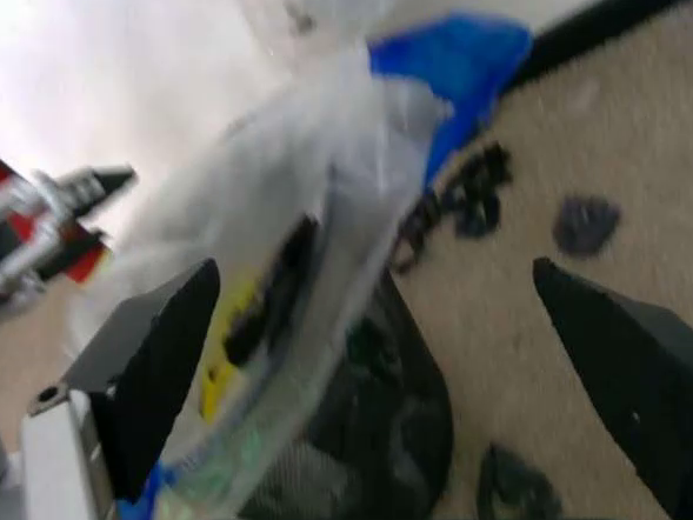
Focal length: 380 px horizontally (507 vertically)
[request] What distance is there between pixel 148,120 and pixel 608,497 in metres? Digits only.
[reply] 0.718
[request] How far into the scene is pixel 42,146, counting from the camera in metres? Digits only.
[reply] 0.695
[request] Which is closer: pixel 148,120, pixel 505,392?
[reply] pixel 505,392
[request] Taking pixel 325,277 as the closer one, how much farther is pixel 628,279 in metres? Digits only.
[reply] 0.158
